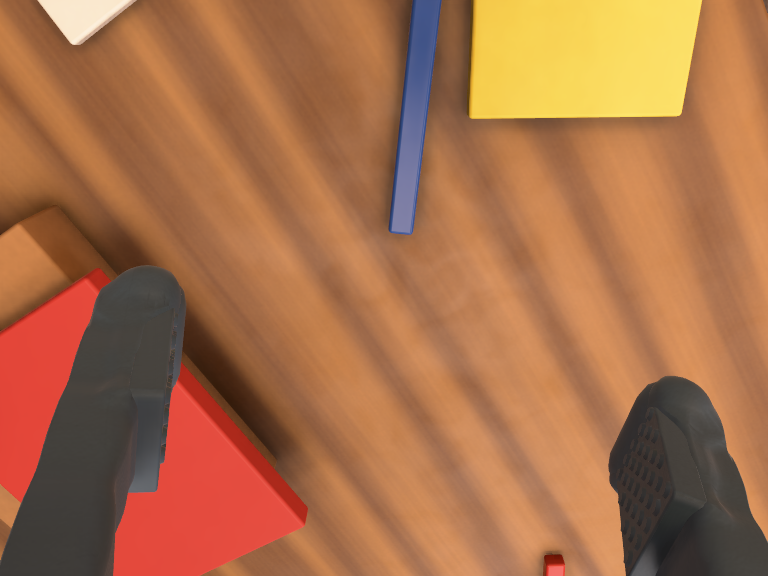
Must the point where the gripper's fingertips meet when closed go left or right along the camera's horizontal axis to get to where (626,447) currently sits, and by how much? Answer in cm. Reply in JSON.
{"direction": "right", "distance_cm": 4.8}

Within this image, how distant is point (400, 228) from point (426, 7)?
0.10 metres

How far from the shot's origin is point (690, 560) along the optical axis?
9.4 centimetres

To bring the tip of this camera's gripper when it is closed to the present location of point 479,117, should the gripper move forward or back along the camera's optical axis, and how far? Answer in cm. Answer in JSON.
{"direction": "forward", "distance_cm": 14.4}

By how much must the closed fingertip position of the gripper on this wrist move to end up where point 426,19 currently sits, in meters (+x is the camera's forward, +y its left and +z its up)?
(0.129, -0.013, 0.140)

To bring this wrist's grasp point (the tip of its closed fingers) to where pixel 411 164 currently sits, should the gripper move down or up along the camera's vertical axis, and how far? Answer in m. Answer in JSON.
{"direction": "up", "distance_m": 0.081}

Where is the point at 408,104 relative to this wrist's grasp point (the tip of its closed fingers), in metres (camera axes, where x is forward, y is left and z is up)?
(0.144, -0.006, 0.107)

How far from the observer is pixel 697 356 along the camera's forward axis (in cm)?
33.9

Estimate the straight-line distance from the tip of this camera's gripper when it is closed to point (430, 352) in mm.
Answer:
210

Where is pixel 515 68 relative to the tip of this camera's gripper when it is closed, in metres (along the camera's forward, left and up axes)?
(0.134, -0.055, 0.120)

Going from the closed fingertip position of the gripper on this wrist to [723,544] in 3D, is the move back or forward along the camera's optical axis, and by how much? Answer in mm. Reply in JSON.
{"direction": "back", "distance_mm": 43}

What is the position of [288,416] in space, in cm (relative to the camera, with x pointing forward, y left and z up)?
(36.4, 5.9, -8.0)

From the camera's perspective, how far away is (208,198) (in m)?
0.31

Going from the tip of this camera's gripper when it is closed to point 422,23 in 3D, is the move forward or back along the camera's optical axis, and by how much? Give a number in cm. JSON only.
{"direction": "forward", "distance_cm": 12.9}

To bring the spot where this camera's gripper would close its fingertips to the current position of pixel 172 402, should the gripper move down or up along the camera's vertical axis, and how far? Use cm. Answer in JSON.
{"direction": "down", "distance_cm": 3.9}

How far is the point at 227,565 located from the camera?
0.42 m

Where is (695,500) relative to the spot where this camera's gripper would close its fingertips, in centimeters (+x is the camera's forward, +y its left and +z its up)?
(-3.6, -4.6, -1.6)

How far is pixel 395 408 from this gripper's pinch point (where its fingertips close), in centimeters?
23.1
